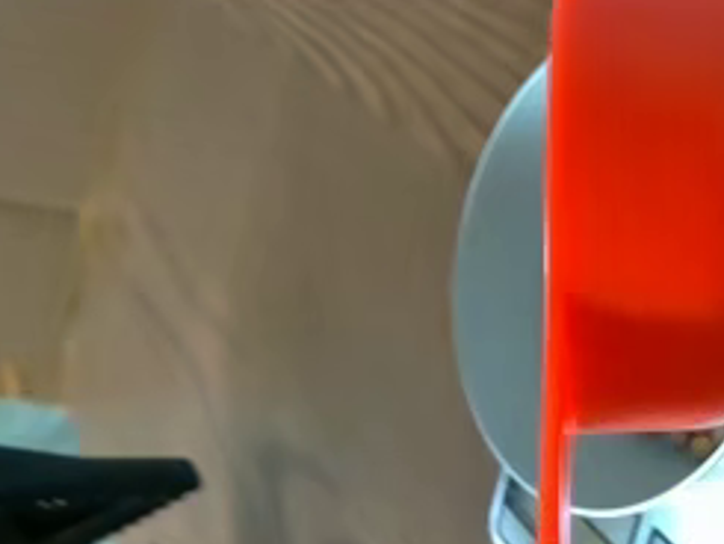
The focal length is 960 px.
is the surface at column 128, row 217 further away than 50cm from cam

Yes.

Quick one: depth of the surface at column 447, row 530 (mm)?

407mm.

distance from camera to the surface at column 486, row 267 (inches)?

11in.

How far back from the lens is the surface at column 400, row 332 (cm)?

46cm.

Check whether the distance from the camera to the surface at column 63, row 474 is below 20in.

Yes.

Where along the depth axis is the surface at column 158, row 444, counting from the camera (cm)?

75cm.

